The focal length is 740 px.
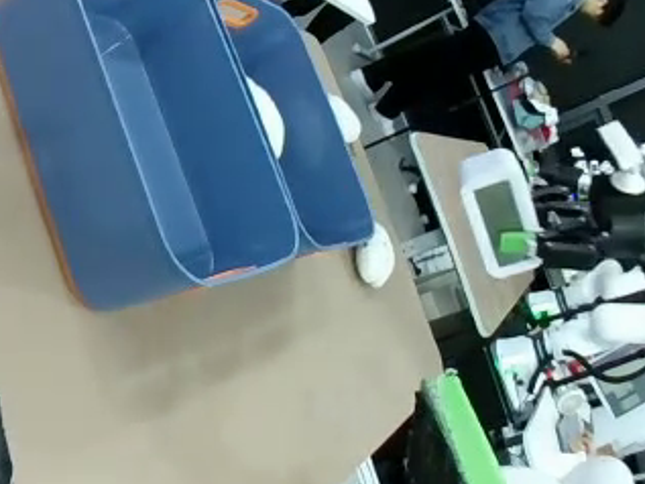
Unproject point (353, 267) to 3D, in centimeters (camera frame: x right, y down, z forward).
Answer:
(4.1, 3.4, 97.2)

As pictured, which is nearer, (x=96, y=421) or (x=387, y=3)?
(x=96, y=421)

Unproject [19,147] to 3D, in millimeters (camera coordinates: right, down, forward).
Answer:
(-217, -68, 497)

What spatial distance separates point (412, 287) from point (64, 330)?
2.426 feet

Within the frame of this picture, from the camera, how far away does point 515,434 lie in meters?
2.06

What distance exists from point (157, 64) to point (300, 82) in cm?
21.1

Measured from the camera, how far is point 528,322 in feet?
7.94

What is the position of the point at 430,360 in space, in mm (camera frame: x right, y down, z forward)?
(166, 181, 1112)

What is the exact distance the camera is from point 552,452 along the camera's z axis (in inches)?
85.09

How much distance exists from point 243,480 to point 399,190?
3185 millimetres

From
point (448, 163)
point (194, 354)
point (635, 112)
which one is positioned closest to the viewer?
point (194, 354)

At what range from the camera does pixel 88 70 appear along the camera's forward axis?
462 millimetres

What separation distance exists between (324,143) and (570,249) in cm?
29.9

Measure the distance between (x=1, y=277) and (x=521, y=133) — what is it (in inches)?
147.70

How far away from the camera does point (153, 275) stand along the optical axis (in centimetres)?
46.7

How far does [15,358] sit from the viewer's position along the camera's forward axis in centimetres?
43.4

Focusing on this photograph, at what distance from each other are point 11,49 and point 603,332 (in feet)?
6.05

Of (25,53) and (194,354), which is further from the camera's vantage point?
(194,354)

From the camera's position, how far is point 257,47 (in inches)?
32.85

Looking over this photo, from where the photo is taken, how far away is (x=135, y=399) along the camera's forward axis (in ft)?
1.72

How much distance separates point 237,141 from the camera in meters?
0.65

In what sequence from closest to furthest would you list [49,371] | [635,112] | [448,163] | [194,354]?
[49,371]
[194,354]
[448,163]
[635,112]

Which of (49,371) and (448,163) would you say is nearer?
(49,371)
